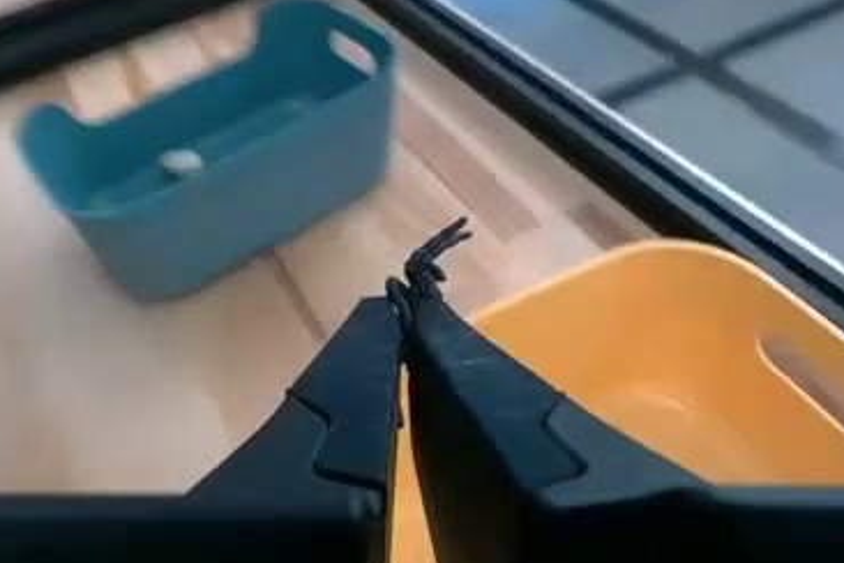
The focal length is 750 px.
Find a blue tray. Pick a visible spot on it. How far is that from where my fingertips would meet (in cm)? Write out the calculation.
Where the fingertips would meet: pixel (416, 338), depth ~ 10.9 cm
Blue tray: pixel (151, 218), depth ~ 26.9 cm
Ahead = object depth - fingertip depth = 26.9 - 10.9 = 16.0 cm
Right of the fingertips ~ -8.0 cm
Down from the fingertips ~ -1.6 cm
Total distance = sqrt(ahead**2 + right**2 + down**2) = sqrt(16.0**2 + (-8.0)**2 + (-1.6)**2) = 18.0 cm
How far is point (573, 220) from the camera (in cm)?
31.1
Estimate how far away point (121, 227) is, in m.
0.269
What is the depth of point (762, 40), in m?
1.810
